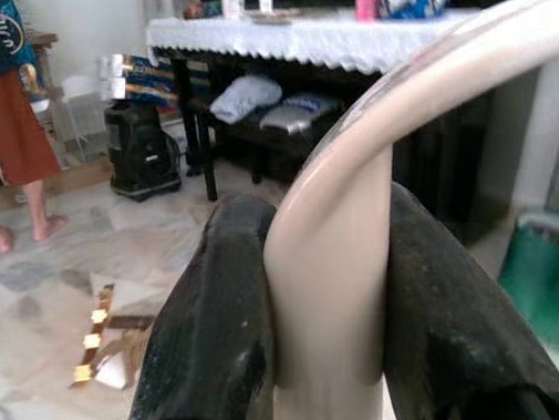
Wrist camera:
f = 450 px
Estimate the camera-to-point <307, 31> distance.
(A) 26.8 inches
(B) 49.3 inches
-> B
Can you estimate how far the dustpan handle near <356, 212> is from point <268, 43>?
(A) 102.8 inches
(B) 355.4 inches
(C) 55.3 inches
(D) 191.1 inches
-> C
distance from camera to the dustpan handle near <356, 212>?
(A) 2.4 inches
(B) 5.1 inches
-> A
